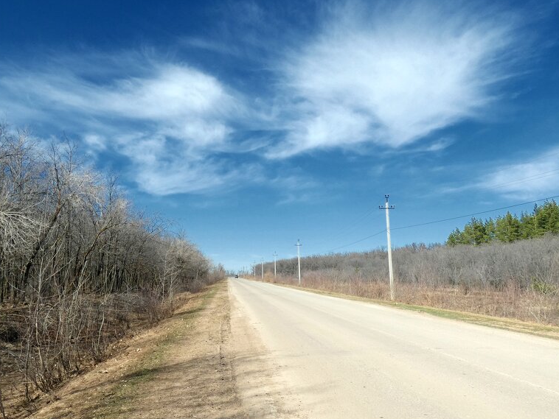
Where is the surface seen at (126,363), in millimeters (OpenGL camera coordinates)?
(-3648, -3682, -8657)

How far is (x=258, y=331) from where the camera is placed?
1222 centimetres

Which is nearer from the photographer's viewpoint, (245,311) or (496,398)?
(496,398)

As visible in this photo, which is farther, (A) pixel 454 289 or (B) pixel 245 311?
(A) pixel 454 289

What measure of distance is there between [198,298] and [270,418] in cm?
3013

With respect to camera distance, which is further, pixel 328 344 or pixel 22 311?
pixel 22 311

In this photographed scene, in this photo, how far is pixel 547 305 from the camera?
62.1 ft

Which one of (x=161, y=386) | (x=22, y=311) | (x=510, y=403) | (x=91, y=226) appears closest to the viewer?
(x=510, y=403)

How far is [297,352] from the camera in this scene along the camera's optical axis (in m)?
8.64

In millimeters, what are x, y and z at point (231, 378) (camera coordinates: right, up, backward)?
(-856, -3041, -6595)

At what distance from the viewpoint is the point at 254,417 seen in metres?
4.71

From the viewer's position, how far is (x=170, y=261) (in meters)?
30.3

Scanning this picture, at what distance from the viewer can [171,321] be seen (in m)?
16.5

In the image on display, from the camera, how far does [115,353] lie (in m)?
10.7

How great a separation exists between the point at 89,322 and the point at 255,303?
1481 centimetres

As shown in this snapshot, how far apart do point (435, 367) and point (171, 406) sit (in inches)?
186

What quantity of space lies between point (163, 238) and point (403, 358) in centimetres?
3499

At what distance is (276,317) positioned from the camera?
15.9m

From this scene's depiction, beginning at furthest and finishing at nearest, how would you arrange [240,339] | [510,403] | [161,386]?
[240,339], [161,386], [510,403]

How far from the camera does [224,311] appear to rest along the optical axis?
19872 millimetres

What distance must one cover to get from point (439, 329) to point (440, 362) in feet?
15.9

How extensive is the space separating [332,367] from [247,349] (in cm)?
280

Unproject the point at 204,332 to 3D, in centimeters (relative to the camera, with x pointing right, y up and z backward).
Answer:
(-251, -414, -1240)
